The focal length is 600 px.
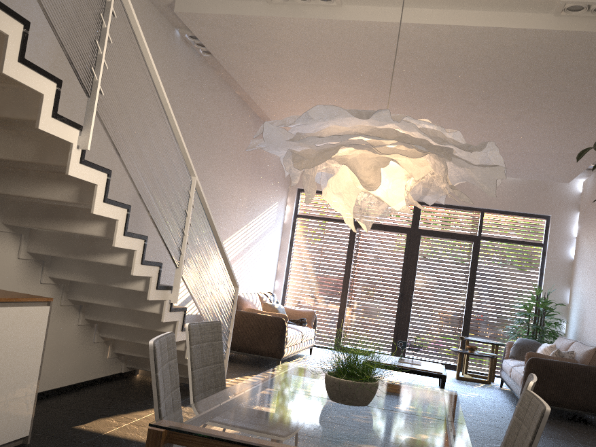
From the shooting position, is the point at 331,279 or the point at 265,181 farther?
the point at 331,279

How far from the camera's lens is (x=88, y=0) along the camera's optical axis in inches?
124

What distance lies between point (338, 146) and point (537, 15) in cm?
329

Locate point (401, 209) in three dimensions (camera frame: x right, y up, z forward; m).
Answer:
(0.44, 0.06, 2.55)

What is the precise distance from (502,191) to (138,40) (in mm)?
8261

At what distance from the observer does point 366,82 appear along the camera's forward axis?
21.6 feet

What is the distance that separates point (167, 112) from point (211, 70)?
3.19 meters

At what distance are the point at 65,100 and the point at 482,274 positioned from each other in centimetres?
808

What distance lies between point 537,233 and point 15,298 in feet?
30.3

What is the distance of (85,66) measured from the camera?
3.19m

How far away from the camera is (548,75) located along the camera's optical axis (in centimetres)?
566

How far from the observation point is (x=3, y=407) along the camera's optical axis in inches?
132

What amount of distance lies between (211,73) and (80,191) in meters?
3.97

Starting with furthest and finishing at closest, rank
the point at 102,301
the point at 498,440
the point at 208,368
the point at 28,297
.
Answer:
the point at 498,440
the point at 102,301
the point at 28,297
the point at 208,368

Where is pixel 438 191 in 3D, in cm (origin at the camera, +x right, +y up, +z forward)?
(67, 15, 285)

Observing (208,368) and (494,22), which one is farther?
(494,22)

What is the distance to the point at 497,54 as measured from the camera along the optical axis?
5359 millimetres

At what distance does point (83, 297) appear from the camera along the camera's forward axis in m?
4.80

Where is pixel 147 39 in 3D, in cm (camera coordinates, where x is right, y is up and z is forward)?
(-139, 171, 568)

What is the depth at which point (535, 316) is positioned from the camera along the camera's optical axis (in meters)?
9.31

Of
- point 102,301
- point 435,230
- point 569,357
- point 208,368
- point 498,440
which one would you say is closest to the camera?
point 208,368

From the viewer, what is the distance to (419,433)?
2193 millimetres

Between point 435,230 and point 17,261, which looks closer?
point 17,261
